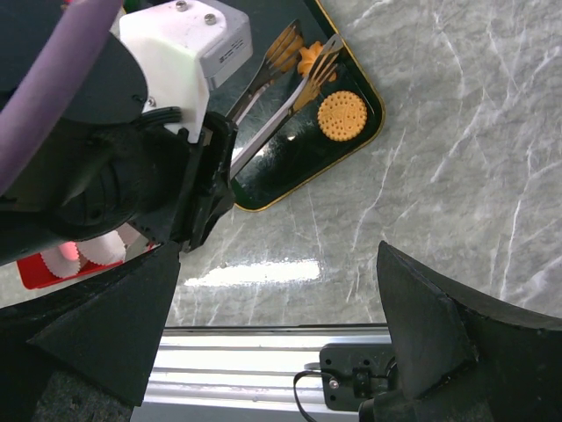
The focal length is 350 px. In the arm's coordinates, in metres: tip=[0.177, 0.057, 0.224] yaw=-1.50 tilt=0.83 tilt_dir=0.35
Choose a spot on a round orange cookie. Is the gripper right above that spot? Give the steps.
Round orange cookie: at (342, 115)
Spot straight below the gripper: (346, 209)
Offset right in the picture ≈ -0.002 m
Offset up in the picture ≈ 0.094 m
Picture right, in the arm's axes = (cos(yaw), sin(yaw)) = (cos(-1.50), sin(-1.50)) = (0.071, -0.997)
Picture up, in the arm's axes = (-sin(yaw), cos(yaw)) = (0.997, 0.071)
Move = offset right × picture right + offset up × picture up = -0.002 × (0.071, -0.997) + 0.094 × (0.997, 0.071) = (0.094, 0.009) m
Target = tip + move = (0.177, 0.057) + (0.094, 0.009) = (0.271, 0.066) m
Length of the move = √(0.094² + 0.009²) = 0.094 m
Lined up (within 0.02 m)? 0.094 ≥ 0.02, so no
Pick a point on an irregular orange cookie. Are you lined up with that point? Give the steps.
Irregular orange cookie: at (308, 62)
Spot straight below the gripper: (346, 209)
Offset right in the picture ≈ -0.037 m
Offset up in the picture ≈ 0.147 m
Picture right, in the arm's axes = (cos(yaw), sin(yaw)) = (cos(-1.50), sin(-1.50)) = (0.071, -0.997)
Picture up, in the arm's axes = (-sin(yaw), cos(yaw)) = (0.997, 0.071)
Move = offset right × picture right + offset up × picture up = -0.037 × (0.071, -0.997) + 0.147 × (0.997, 0.071) = (0.144, 0.047) m
Target = tip + move = (0.177, 0.057) + (0.144, 0.047) = (0.321, 0.104) m
Length of the move = √(0.144² + 0.047²) = 0.151 m
Lined up (within 0.02 m)? 0.151 ≥ 0.02, so no
